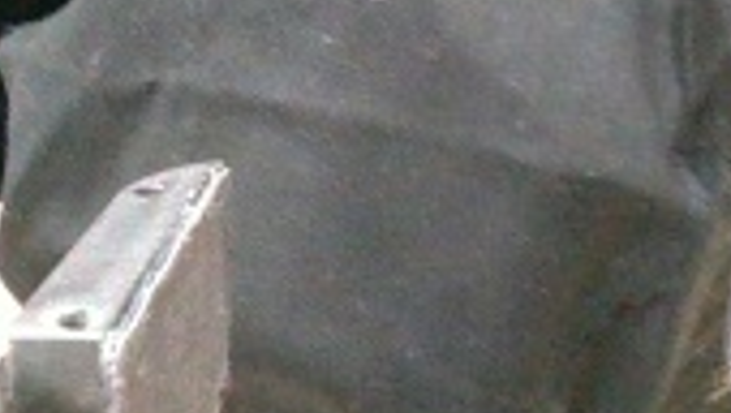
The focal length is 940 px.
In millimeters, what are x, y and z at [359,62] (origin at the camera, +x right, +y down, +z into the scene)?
(-1, -28, 178)

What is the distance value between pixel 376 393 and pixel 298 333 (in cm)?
2.0

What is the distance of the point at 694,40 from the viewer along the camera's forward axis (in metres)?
0.190

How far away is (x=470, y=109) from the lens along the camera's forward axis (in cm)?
17.6

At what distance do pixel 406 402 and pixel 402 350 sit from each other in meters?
0.011

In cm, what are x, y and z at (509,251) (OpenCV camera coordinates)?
(2.8, 0.9, 18.0)

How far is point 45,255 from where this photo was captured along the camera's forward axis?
7.93 inches

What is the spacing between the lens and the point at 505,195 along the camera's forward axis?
17.7 cm

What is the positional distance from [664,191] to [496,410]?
0.181 feet

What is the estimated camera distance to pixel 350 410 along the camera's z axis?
193mm

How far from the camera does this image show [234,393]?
0.203m

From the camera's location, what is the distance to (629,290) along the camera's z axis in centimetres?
18.5

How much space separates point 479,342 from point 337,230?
0.036 meters

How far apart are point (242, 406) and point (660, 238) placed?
9.5cm

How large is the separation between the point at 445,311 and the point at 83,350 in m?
0.121

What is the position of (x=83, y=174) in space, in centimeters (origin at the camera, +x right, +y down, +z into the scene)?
(-5.8, -0.7, 19.5)

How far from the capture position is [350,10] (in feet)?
0.582

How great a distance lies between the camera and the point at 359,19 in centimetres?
17.7
